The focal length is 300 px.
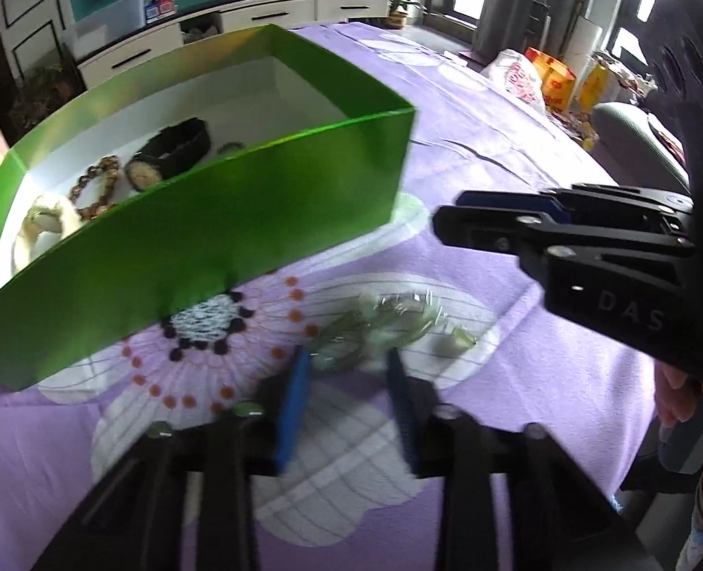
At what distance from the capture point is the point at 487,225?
10.8 cm

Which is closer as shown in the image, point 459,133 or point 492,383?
point 492,383

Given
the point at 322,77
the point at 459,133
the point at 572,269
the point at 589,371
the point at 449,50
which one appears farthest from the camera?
the point at 449,50

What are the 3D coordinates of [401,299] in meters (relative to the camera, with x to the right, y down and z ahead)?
(0.024, 0.007, 0.140)

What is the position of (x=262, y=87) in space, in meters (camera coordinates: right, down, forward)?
(-0.084, -0.188, 0.232)

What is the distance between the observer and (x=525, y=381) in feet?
0.420

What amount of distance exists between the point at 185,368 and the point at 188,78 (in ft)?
0.778

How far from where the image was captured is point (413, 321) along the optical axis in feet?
0.445

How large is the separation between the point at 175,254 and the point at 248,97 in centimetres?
21.2

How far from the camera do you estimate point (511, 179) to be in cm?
20.0

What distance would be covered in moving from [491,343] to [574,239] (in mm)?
77

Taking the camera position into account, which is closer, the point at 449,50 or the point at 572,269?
the point at 572,269

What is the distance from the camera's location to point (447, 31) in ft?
5.902

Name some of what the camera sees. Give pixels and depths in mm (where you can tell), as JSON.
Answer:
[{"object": "pale green bead bracelet", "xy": [375, 328]}, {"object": "green box", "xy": [210, 233], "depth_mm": 103}]

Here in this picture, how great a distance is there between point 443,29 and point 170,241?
293.6 cm

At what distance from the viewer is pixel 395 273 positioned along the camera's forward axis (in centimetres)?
15.2

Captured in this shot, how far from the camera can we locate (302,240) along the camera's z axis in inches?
5.43

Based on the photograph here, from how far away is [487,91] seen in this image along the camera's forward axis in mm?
287
